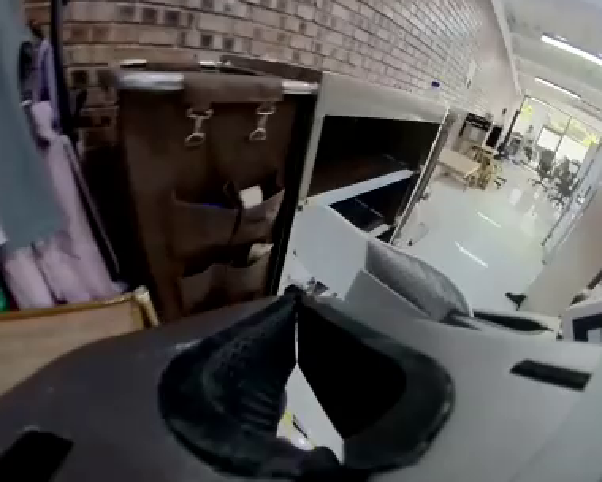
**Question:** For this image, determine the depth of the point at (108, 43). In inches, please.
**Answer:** approximately 15.5 inches

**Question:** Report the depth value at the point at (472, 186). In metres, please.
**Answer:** approximately 3.593 metres

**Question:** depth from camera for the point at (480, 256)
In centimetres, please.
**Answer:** approximately 208.6 centimetres

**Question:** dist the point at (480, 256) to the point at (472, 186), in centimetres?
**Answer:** approximately 221.6 centimetres

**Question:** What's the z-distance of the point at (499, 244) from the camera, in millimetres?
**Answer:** approximately 2319 millimetres

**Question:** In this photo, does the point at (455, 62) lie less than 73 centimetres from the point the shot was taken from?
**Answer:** no

